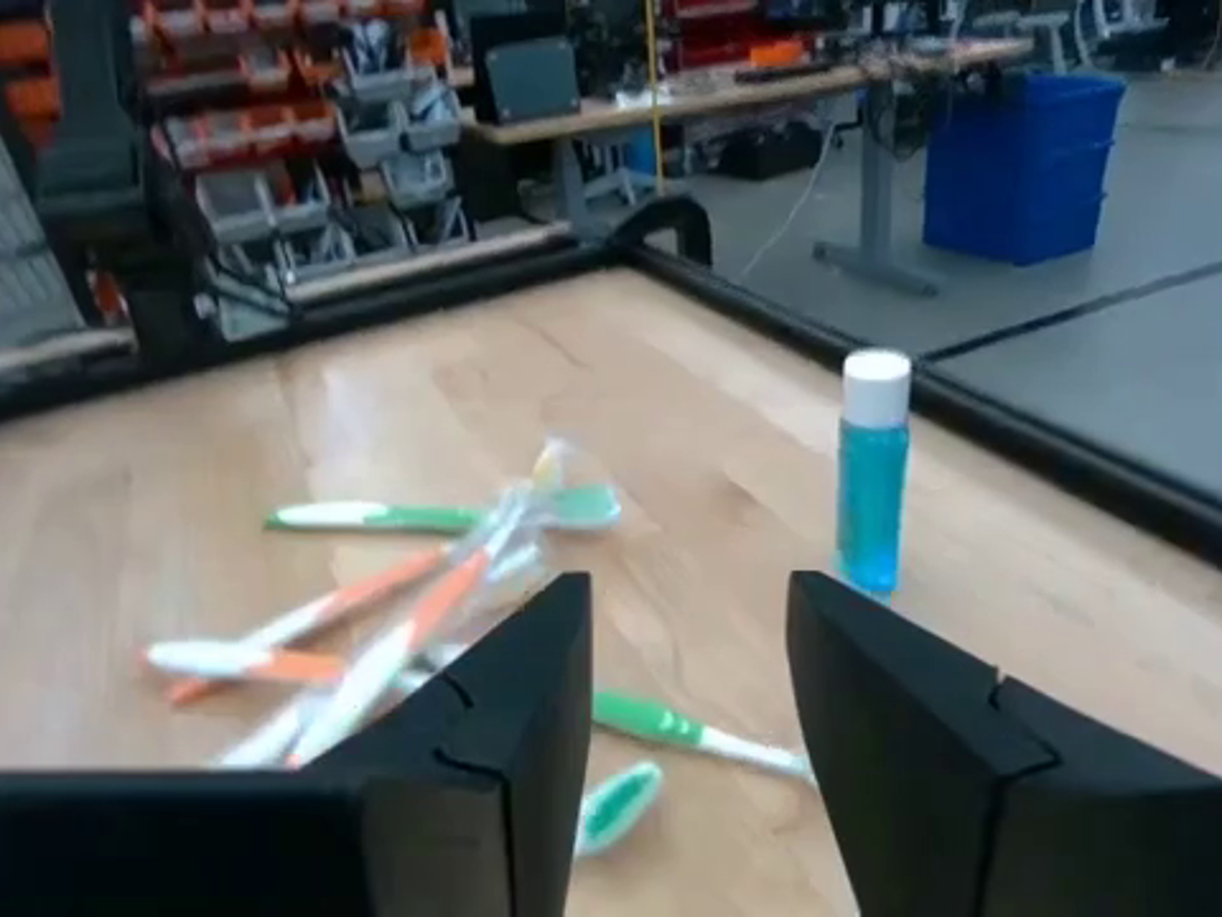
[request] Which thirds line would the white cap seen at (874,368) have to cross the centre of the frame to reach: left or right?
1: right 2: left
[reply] 2
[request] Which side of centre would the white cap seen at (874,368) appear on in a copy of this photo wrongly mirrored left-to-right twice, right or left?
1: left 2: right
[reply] 2
